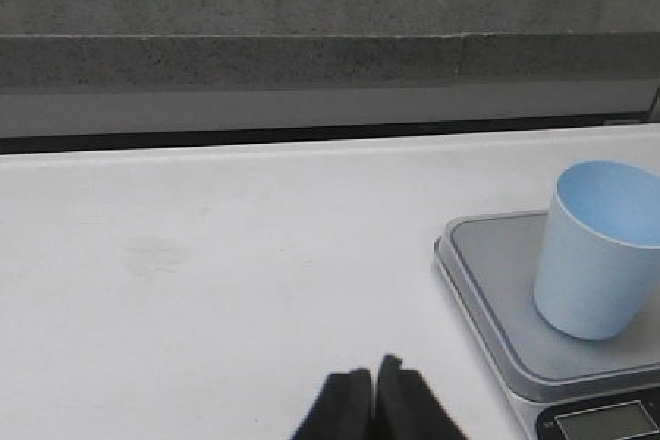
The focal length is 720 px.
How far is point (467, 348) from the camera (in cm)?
45.3
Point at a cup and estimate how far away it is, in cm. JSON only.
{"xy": [621, 225], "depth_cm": 42.1}
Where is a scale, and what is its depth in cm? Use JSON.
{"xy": [646, 408], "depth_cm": 40.3}
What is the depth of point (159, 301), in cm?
45.4
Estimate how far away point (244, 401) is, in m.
0.403
